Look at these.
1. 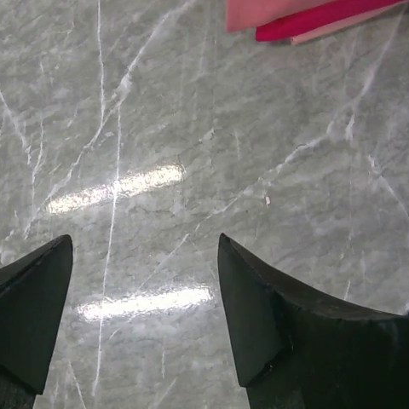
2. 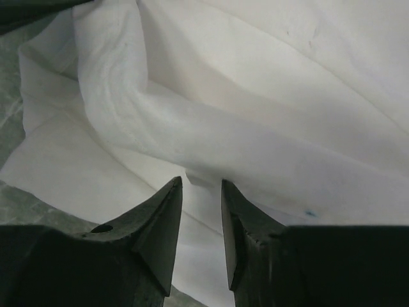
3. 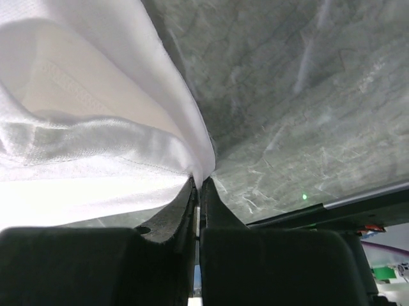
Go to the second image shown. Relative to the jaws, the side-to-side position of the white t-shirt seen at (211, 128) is 0.6 centimetres to the right.
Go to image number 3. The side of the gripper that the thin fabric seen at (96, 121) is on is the left.
